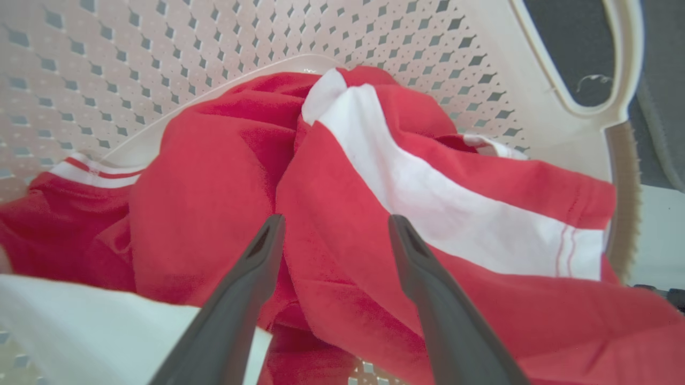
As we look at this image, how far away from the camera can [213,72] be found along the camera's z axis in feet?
0.542

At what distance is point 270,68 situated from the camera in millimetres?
191

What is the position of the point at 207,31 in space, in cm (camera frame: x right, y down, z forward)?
(-7.2, -8.3, 13.7)

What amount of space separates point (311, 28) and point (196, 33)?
6.9 cm

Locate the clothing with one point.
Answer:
(214,176)

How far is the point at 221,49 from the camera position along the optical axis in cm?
15.3

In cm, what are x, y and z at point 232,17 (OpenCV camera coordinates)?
(-5.9, -9.2, 13.9)

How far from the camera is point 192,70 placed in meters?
0.153

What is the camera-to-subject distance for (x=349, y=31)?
167mm

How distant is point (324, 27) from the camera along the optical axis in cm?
16.6

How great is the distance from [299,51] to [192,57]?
71 millimetres

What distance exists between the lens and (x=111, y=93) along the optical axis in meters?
0.129

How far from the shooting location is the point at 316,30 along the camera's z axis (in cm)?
16.8
